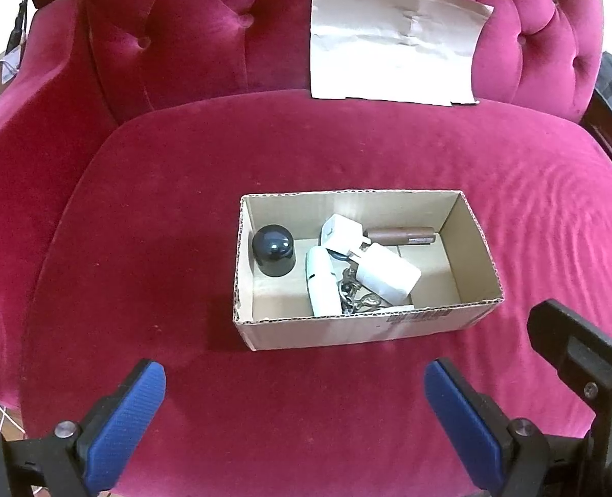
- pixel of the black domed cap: (272, 250)
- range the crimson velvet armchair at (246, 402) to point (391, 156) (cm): 34.1
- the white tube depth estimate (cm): 27.3
